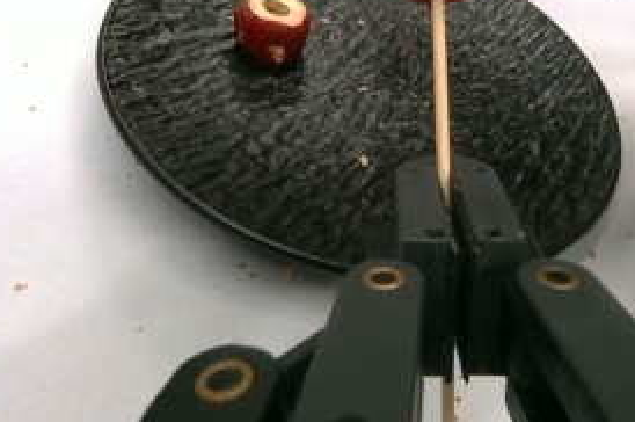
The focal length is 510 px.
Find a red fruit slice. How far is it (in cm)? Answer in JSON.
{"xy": [272, 15], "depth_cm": 19.2}
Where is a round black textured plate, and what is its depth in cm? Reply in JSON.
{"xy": [279, 149], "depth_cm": 17.3}
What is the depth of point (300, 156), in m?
0.174
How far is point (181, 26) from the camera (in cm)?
19.6
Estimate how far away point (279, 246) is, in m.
0.137
